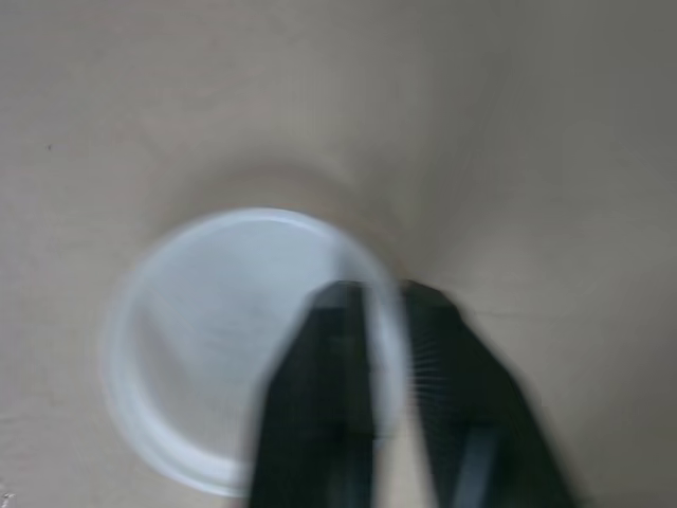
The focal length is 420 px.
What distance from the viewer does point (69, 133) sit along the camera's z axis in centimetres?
9.7

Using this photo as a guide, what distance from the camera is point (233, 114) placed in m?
0.097

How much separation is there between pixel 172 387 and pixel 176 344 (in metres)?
0.012

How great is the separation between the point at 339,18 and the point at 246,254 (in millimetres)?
58

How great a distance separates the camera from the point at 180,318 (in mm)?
102

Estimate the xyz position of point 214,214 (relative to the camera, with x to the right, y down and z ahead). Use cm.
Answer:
(-3.0, -1.0, 10.1)

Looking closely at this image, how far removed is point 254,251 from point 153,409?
4.9cm

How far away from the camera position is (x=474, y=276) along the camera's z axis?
0.348ft

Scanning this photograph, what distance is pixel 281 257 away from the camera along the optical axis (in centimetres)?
10.0

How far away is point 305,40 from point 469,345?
0.245 ft

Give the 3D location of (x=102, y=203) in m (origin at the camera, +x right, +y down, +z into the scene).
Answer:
(-0.058, -0.013, 0.101)

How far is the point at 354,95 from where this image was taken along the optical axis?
0.318 feet

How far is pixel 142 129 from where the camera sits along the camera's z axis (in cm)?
9.7

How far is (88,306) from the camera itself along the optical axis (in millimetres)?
106

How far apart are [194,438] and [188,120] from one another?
0.262 feet

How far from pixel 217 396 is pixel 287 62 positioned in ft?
0.273

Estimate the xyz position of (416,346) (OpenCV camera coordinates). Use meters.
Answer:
(0.014, 0.017, 0.078)

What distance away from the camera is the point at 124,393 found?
0.106 m
